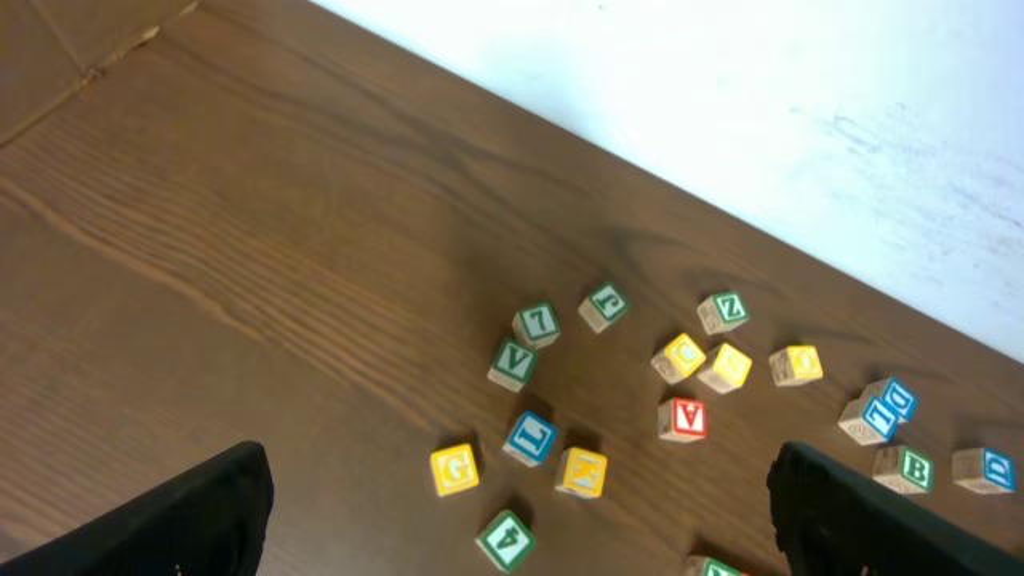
Question: Scanning the image column by column from right to left, which do you reach first, the yellow cube at pixel [453, 463] or the yellow block at pixel [733, 362]?
Answer: the yellow block

Question: Compared with the yellow block at pixel [733, 362], which side edge of the frame is the yellow cube at pixel [453, 463] farther from, left or right?
Answer: right

